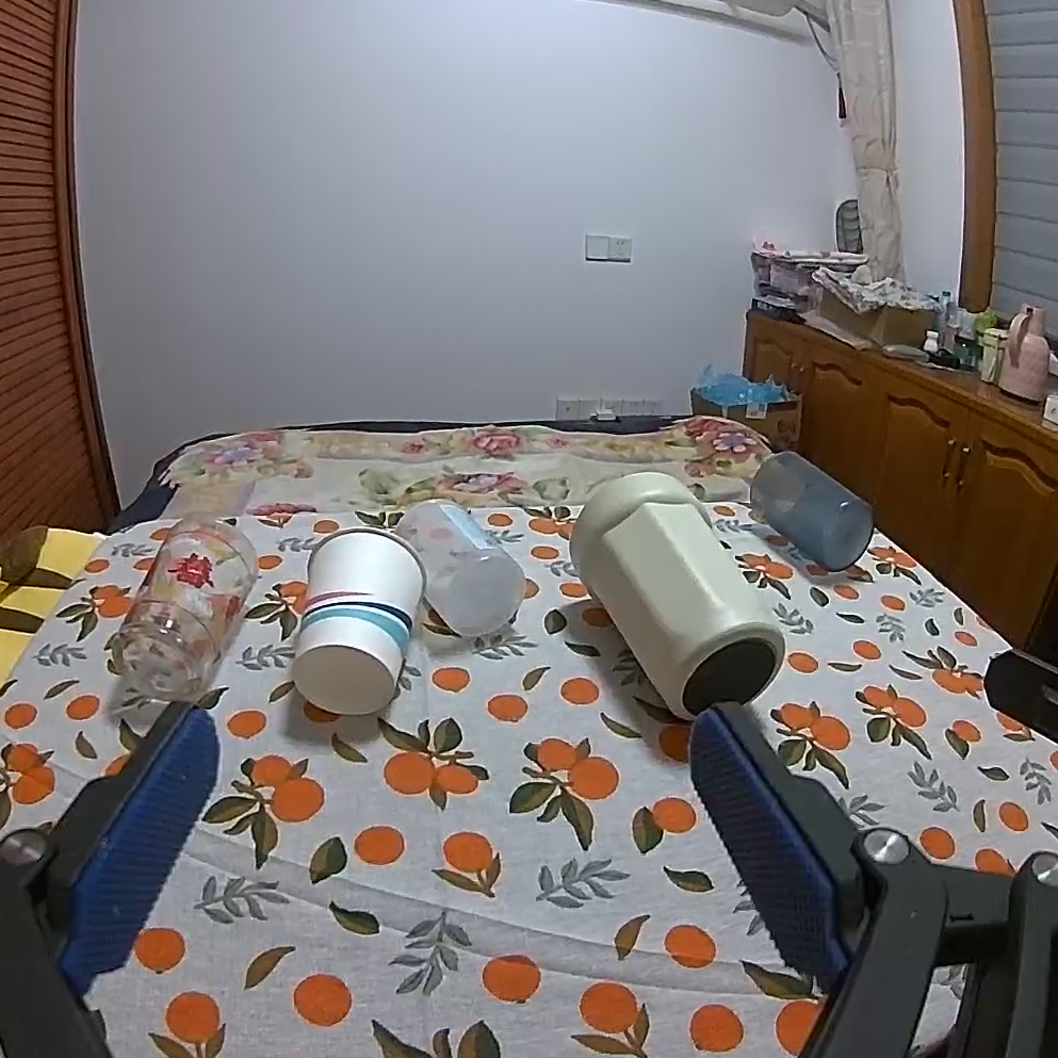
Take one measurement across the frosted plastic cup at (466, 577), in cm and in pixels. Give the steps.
True span ≈ 9.8 cm
Endpoints: (404, 512), (510, 623)
Apparent span = sqrt((510 - 404)^2 + (623 - 512)^2) = 153 px
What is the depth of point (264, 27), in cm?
162.9
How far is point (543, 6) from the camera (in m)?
1.69
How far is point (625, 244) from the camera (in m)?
2.11
